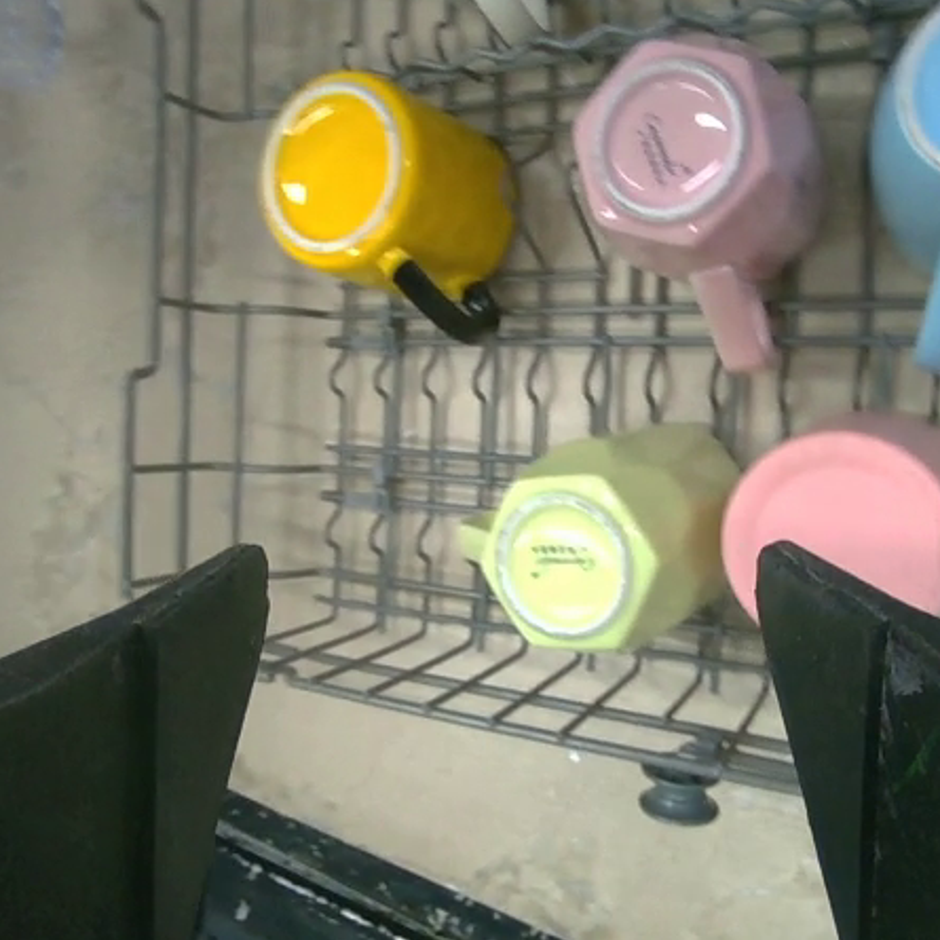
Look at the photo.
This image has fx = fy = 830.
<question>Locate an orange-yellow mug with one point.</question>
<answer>[355, 167]</answer>
